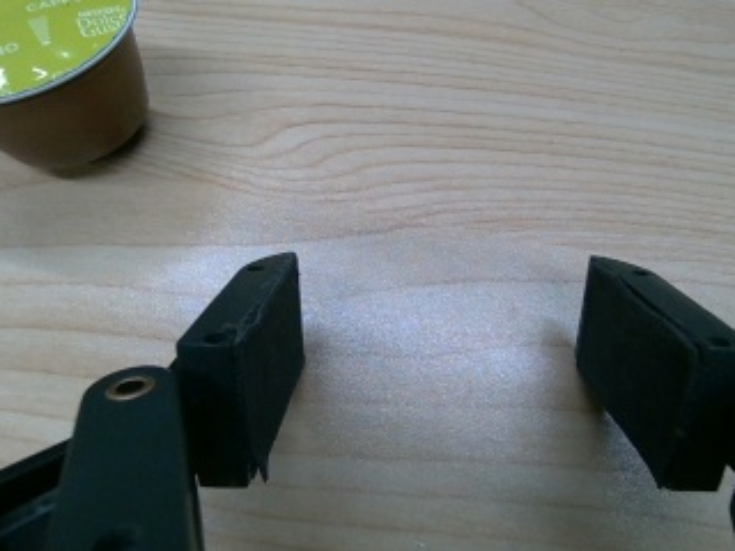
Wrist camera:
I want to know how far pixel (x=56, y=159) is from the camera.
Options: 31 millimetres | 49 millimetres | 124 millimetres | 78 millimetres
124 millimetres
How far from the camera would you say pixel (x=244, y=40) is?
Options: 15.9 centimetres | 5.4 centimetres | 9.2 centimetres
15.9 centimetres
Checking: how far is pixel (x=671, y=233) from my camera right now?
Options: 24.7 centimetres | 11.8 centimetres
11.8 centimetres
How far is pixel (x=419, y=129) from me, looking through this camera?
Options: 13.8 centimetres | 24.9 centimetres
13.8 centimetres
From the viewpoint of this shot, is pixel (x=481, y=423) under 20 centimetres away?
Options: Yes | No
Yes
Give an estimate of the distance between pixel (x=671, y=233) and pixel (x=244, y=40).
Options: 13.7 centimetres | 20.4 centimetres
13.7 centimetres
